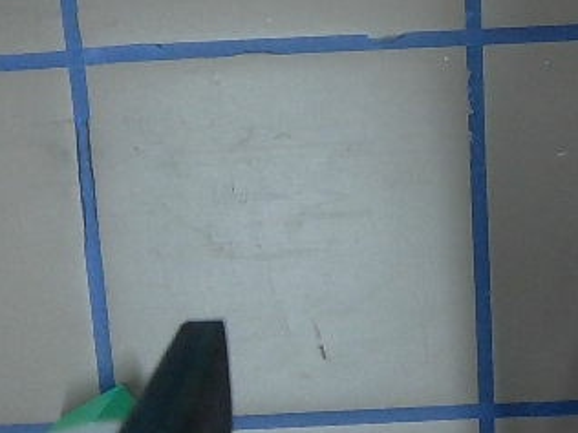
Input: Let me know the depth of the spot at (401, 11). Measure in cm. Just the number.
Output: 49.5
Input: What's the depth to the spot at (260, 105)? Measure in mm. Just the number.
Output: 521
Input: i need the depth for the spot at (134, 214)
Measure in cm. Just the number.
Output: 54.9
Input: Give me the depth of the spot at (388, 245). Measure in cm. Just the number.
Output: 53.1
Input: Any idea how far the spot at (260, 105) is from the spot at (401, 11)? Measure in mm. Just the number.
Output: 102
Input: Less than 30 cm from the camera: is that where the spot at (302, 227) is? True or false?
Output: False.
